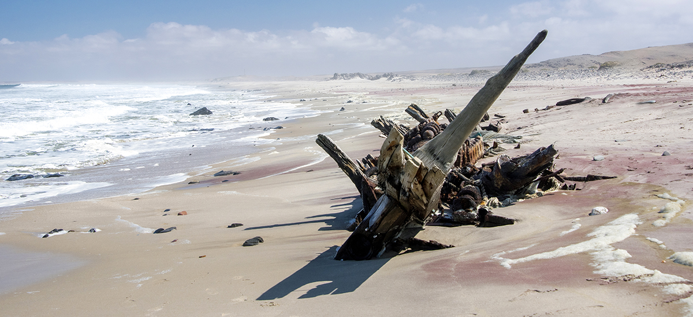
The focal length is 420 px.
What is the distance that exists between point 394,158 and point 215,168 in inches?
330

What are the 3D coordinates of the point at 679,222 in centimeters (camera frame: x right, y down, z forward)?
(253, 49, 321)

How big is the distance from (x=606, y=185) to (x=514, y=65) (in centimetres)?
299

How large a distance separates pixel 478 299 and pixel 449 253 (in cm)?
99

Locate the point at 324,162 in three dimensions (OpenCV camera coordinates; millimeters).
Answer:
(-539, 105, 10242)

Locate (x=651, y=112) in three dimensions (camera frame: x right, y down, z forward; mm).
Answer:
(7012, -1057, 9734)

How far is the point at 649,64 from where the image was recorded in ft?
133

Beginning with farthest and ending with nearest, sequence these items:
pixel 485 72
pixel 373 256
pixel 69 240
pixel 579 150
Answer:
pixel 485 72
pixel 579 150
pixel 69 240
pixel 373 256

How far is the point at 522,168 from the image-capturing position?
5016 mm

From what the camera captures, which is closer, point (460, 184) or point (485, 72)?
point (460, 184)

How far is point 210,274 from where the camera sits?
12.2 ft

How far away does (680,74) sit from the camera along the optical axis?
25.0 metres

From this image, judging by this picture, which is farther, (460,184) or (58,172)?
(58,172)

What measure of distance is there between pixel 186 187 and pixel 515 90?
24543 mm

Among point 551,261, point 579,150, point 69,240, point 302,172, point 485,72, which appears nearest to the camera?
point 551,261

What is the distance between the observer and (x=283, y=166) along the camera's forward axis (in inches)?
405

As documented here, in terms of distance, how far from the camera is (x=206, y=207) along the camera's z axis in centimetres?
691

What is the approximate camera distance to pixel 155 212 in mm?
6805

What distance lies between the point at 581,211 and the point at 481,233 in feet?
3.86

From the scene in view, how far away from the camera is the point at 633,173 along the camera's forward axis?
5.47 meters

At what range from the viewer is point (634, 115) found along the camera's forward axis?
32.3 feet

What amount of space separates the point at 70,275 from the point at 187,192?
4.07 meters

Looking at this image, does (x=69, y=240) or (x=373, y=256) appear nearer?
(x=373, y=256)
